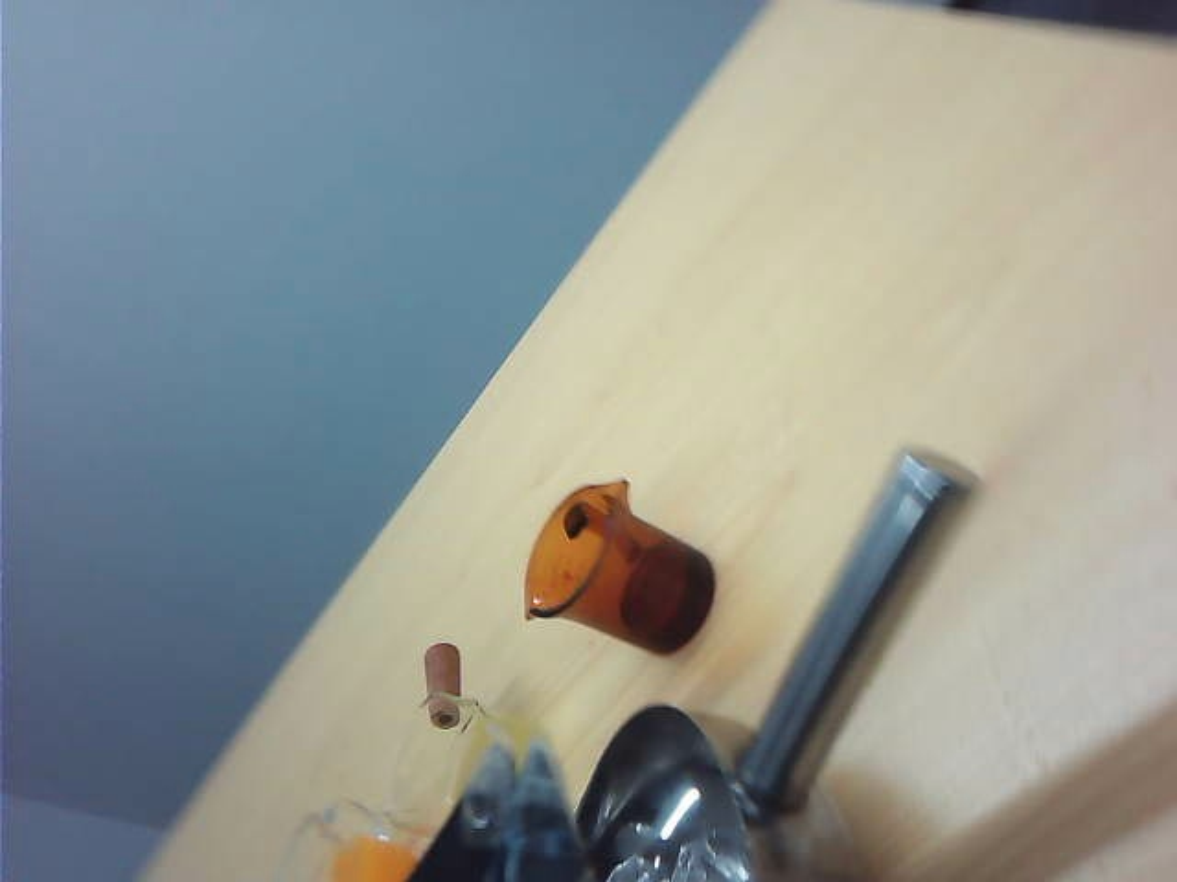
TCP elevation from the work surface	17.1 cm
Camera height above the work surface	22.3 cm
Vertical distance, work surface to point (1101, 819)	0.0 cm
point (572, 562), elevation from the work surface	5.4 cm
